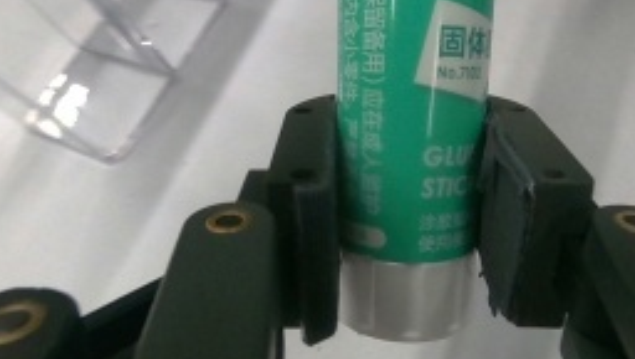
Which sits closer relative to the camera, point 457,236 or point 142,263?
point 457,236

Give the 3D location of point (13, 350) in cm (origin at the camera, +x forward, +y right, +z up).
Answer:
(5.7, -3.1, -1.8)

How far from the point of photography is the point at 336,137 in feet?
0.333

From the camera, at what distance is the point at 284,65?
20.6 cm

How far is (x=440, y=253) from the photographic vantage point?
9.7 cm

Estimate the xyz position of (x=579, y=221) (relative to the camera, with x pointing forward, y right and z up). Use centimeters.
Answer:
(7.8, 4.0, -0.6)

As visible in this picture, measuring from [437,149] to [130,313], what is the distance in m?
0.055

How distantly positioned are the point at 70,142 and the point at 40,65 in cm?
4.4

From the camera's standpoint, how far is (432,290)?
10.0 cm

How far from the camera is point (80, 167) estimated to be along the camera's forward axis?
216 millimetres

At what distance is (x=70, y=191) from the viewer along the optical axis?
212 millimetres

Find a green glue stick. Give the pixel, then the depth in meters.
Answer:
[412,70], 0.090 meters

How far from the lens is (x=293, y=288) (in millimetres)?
84

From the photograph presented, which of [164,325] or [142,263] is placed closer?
[164,325]

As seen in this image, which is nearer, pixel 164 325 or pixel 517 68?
pixel 164 325

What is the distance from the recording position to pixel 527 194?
0.079m

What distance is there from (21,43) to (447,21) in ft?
0.461

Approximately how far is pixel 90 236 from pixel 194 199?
0.136ft
